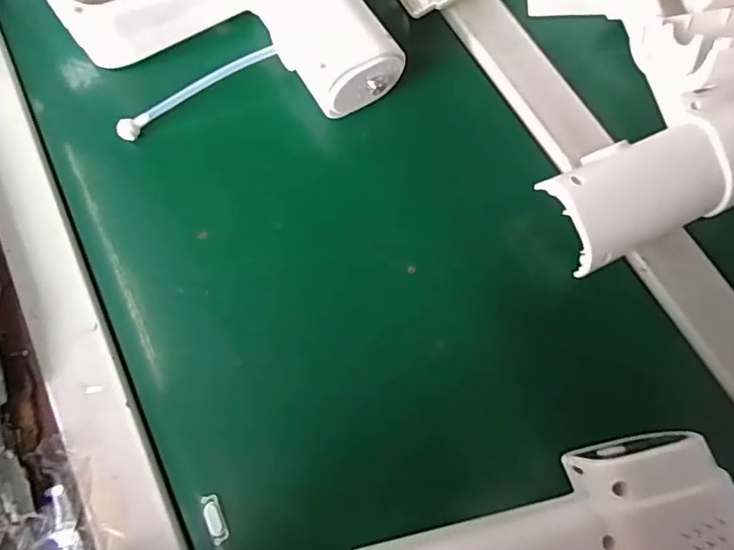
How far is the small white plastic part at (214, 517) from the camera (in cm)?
27.8
